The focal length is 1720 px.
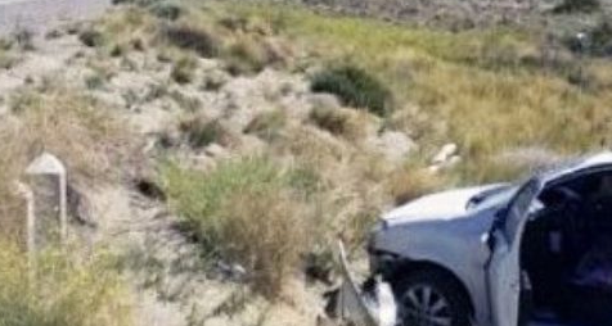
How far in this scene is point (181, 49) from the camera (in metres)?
28.6

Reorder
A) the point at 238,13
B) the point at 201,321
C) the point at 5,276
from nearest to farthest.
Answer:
the point at 5,276 → the point at 201,321 → the point at 238,13

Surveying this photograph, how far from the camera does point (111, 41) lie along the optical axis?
91.5 ft

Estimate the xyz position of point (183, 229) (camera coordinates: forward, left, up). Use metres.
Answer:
(13.56, 0.97, -0.52)

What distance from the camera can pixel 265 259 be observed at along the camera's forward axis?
1268 centimetres

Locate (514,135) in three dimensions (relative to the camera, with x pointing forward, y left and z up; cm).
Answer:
(2496, -305, 40)

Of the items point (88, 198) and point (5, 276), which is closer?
point (5, 276)

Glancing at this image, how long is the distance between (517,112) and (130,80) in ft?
25.2

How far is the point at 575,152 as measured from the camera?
79.1ft

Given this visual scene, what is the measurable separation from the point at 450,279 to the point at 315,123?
10.9 m

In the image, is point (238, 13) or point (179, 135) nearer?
point (179, 135)

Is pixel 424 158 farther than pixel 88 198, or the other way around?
pixel 424 158

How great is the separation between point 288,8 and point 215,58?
44.1m

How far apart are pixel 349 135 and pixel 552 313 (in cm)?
1076

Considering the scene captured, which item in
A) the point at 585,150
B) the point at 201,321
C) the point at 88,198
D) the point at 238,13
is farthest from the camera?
the point at 238,13

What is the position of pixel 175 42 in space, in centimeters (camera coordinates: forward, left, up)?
(2976, 225, 207)

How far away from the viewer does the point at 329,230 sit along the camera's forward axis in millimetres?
14268

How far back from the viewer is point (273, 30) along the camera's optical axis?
38385 millimetres

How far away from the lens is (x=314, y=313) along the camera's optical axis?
40.9ft

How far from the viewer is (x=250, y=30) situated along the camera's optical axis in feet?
113

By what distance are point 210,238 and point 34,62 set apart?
11.1 meters

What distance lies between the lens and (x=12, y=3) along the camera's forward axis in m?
52.1

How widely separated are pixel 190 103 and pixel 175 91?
81cm
